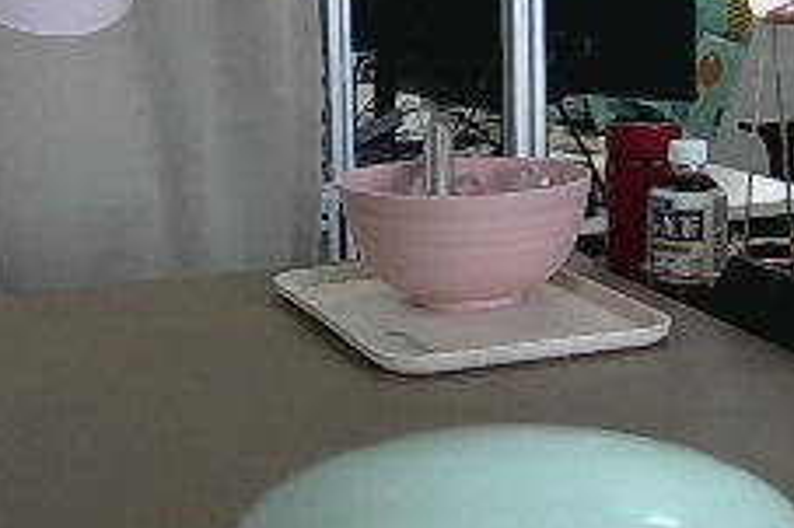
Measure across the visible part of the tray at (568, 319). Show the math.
Physical size ≈ 25.3 cm
Edges: (311, 316), (664, 327)
Size in pixels = √((664 − 311)² + (327 − 316)²) = 353 px
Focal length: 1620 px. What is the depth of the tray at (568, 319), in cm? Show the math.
Depth = focal length × physical size ÷ size in pixels = 1620 × 25.3 ÷ 353 = 116.1 cm
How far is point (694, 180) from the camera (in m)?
1.297
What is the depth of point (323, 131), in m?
2.043
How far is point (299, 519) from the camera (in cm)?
14.9
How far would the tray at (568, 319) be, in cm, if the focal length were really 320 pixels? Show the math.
Depth = focal length × physical size ÷ size in pixels = 320 × 25.3 ÷ 353 = 22.9 cm
